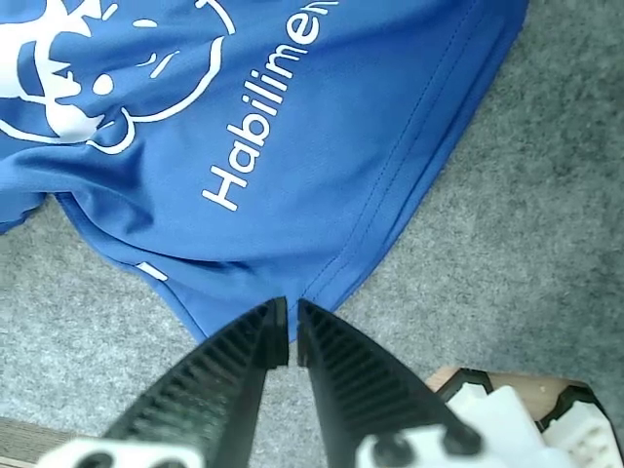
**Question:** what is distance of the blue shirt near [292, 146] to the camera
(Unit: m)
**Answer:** 0.214 m.

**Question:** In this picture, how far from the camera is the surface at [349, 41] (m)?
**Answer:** 0.194 m.

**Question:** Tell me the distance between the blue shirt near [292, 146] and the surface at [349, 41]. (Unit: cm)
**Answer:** 5.3 cm.

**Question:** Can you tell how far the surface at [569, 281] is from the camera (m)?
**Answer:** 0.213 m.

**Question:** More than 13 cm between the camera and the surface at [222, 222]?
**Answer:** Yes.

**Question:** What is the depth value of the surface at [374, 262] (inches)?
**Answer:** 8.7 in.

